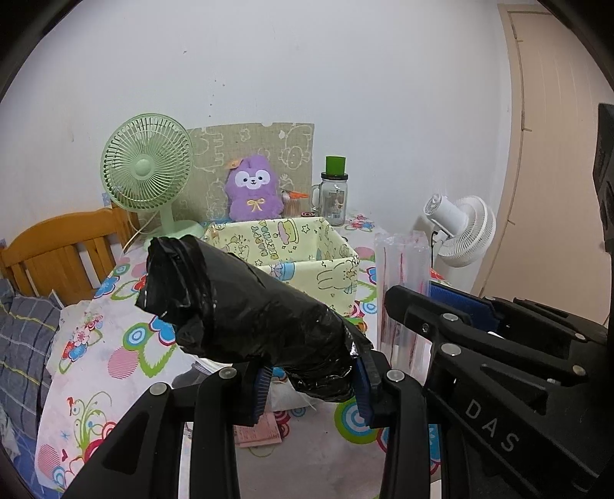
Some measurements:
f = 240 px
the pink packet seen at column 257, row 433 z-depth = 17.7 cm
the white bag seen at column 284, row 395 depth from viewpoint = 19.9 cm
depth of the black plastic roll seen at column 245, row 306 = 5.8 cm
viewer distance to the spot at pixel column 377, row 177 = 75.1 cm
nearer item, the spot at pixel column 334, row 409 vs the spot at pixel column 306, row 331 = The spot at pixel column 306, row 331
